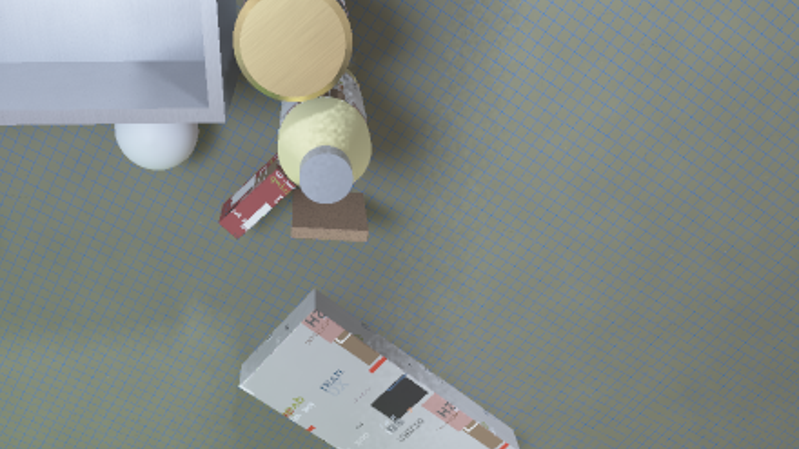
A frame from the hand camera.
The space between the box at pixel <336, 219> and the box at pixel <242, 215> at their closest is 10 mm.
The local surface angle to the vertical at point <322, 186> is 90°.
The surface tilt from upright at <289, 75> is 90°.
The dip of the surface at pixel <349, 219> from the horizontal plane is 90°.
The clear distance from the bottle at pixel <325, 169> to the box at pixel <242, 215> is 23 mm.
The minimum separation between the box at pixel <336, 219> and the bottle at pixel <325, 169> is 43 mm.
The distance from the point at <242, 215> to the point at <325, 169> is 155 mm.
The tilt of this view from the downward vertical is 26°.
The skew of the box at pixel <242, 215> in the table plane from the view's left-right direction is 41°.
